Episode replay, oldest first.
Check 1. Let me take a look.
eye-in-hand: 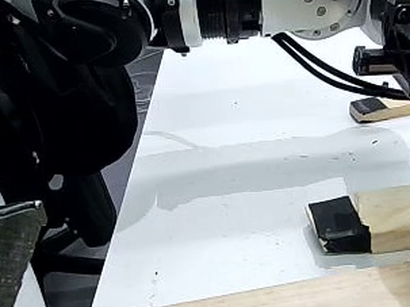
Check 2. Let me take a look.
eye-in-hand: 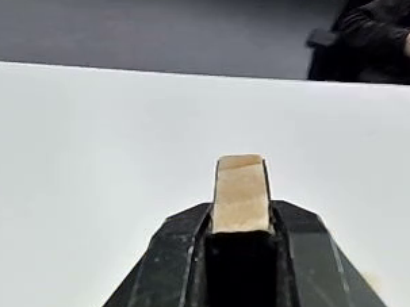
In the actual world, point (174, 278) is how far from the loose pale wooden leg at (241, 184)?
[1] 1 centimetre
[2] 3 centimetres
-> 2
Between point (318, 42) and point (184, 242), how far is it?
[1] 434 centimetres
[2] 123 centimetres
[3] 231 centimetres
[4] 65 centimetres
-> 2
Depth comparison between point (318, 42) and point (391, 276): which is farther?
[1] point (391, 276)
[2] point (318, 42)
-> 2
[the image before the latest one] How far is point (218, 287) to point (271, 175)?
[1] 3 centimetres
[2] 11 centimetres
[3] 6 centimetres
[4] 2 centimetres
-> 2
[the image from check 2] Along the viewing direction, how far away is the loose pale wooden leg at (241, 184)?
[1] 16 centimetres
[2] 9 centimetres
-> 2
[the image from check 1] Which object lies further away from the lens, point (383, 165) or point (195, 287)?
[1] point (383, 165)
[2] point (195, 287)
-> 1
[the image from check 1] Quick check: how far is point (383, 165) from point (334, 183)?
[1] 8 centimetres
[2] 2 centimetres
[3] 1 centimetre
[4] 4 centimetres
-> 4
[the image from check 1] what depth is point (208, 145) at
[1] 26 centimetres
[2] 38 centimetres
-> 2
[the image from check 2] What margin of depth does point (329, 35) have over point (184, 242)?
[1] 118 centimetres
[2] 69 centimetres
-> 1
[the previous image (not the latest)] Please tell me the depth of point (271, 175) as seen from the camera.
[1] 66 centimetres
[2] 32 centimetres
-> 2
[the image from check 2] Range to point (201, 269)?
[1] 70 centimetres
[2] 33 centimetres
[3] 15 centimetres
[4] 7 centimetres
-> 4
